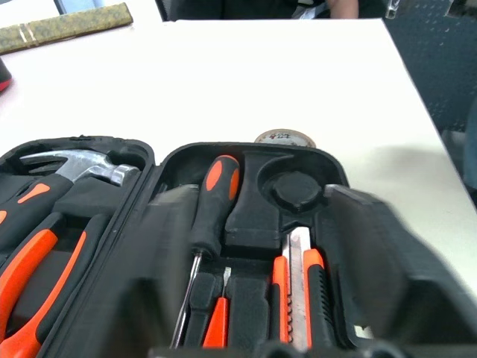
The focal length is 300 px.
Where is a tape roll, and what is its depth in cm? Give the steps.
Location: (285, 137)
Endpoints: (260, 134), (311, 139)
Span in the image = √((311 - 260)² + (139 - 134)²) = 51 px
Actual span ≈ 4.9 cm
Distance from the camera = focal length · actual span / span in the image = 300 · 4.9 / 51 = 28.8 cm
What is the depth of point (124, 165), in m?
0.239
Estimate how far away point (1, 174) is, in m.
0.231
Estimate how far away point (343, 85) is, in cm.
35.7
